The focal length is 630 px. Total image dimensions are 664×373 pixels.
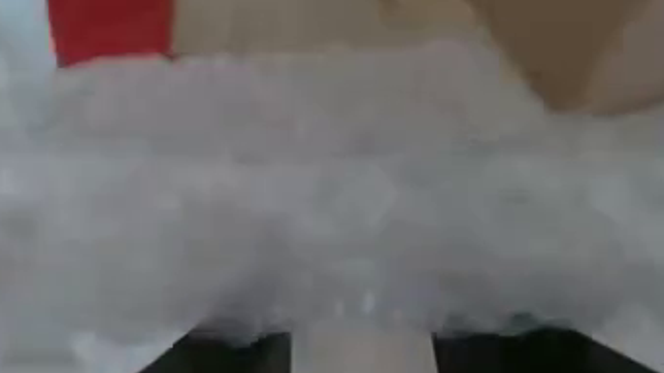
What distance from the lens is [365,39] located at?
0.33 m

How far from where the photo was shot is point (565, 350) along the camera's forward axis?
0.238ft

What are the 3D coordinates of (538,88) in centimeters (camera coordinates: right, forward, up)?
(10.2, 31.6, 4.9)

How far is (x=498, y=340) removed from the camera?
7.8 cm

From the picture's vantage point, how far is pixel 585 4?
27.5 cm

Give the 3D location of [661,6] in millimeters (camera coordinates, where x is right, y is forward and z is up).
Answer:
(135, 261, 74)

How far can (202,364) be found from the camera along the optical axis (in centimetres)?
6.7

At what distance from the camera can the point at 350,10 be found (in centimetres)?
34.5

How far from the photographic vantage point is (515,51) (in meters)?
0.33

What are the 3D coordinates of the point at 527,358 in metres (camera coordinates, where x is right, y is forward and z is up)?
(0.022, 0.071, -0.019)

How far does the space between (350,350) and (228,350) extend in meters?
0.17

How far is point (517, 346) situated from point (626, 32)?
0.768 feet

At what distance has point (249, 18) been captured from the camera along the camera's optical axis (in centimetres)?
33.0

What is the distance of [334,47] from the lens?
326 mm
